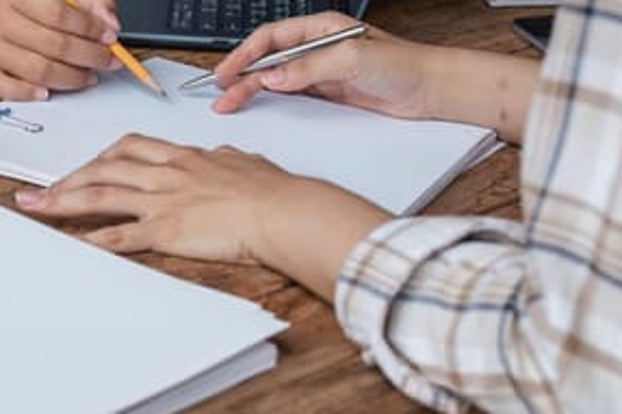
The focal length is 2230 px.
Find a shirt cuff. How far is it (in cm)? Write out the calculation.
Position in the image: (393, 289)
Opposite edges: (386, 378), (415, 217)
Size in pixels = √((415 − 386)² + (378 − 217)²) = 164 px
Physical size ≈ 8.4 cm
Distance from the camera = focal length × physical size ÷ size in pixels = 2230 × 8.4 ÷ 164 = 114.2 cm
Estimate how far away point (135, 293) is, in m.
1.184
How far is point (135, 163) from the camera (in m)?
1.298
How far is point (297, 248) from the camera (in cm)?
122.0
